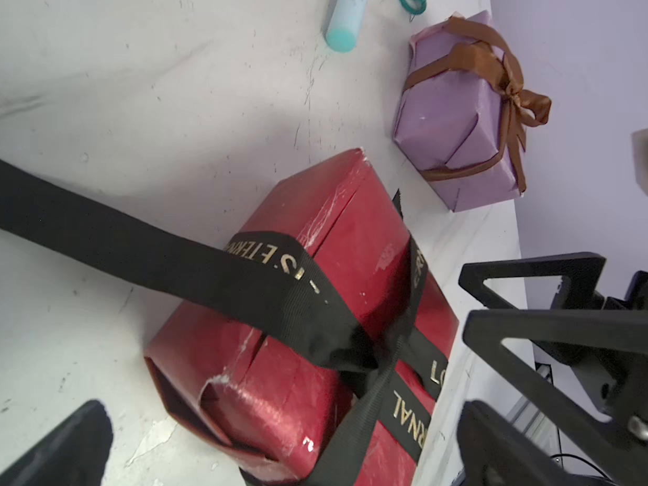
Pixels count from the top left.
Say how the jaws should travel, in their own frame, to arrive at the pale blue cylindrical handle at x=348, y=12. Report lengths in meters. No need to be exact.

0.05 right, then 0.10 up, then 0.26 forward

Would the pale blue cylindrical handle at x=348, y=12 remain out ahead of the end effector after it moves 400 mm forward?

nope

